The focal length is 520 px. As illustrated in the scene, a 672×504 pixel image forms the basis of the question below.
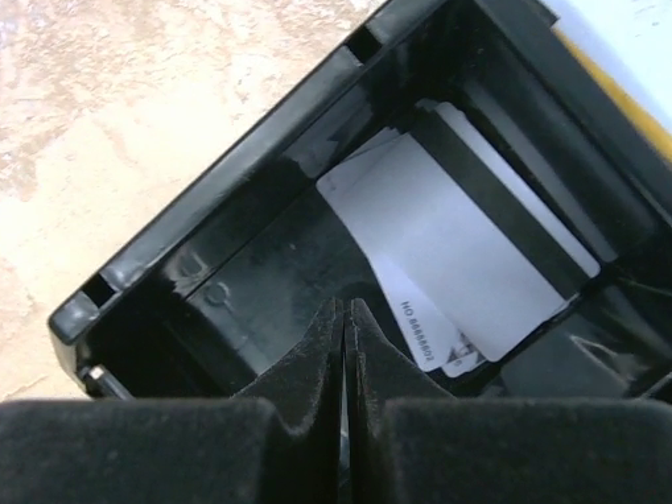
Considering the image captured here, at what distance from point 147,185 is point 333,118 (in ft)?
0.353

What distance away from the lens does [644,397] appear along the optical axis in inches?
5.03

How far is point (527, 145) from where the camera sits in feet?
0.527

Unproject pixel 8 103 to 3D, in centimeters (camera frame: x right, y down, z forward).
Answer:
(-13.4, -6.1, 21.3)

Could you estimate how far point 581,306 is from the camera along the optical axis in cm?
18.6

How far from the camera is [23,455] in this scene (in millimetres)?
33

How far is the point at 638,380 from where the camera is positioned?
0.450ft

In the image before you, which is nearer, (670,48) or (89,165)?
(670,48)

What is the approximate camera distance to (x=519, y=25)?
0.121 m

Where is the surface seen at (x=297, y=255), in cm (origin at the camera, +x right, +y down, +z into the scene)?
(-1.5, 0.1, 20.3)

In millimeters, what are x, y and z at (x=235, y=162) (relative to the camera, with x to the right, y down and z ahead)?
(-24, -22, 127)

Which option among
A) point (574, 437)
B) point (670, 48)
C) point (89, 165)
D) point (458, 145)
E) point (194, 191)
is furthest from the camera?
point (89, 165)

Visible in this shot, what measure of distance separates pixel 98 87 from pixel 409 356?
164mm

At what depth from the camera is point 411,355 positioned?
19.9 centimetres

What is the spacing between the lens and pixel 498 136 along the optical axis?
0.177 metres

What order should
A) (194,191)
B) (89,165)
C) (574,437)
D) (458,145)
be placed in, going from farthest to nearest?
(89,165) → (458,145) → (194,191) → (574,437)

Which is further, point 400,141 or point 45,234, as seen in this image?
point 45,234

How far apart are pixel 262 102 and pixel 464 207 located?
8.8 centimetres

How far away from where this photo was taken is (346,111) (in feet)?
0.453

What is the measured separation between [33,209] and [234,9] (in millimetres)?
116

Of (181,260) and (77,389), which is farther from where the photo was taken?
(77,389)

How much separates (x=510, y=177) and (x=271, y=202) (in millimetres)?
88

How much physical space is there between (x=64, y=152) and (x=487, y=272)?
17.6 cm
